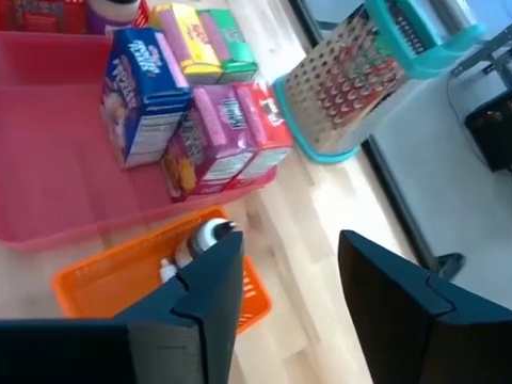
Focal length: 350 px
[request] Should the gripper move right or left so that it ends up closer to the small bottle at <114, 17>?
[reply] left
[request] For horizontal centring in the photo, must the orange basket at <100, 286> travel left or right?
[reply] right
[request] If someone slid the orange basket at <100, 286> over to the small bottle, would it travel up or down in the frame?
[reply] up
